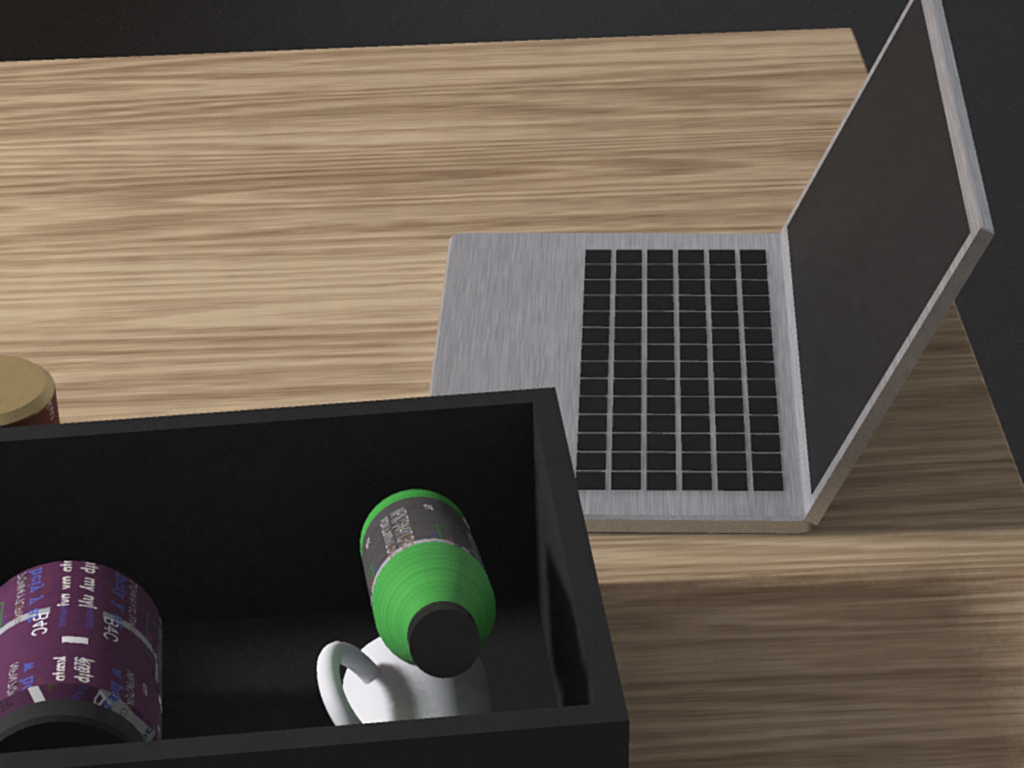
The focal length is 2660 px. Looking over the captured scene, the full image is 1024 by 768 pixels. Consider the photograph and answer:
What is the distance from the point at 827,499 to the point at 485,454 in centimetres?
19.7

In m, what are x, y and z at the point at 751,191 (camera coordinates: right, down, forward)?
(0.156, -0.125, 1.734)

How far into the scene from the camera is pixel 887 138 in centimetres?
151.1

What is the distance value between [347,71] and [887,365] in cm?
66.2

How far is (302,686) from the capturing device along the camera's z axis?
1.301 meters

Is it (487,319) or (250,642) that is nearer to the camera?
(250,642)

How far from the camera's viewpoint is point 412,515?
122.1 centimetres

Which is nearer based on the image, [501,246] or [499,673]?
[499,673]

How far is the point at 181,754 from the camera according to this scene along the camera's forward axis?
3.533 feet

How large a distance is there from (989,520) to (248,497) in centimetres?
39.7

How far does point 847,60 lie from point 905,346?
1.958ft

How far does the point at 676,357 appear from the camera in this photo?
1.537 metres

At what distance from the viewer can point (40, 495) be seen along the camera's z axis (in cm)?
129.7

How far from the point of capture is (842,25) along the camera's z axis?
3.717 metres

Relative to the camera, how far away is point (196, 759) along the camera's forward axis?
107.6 centimetres

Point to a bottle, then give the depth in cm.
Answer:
[427, 582], 113.9 cm

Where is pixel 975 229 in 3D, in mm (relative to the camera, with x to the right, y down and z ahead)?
(228, -76, 1308)

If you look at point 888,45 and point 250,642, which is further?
point 888,45
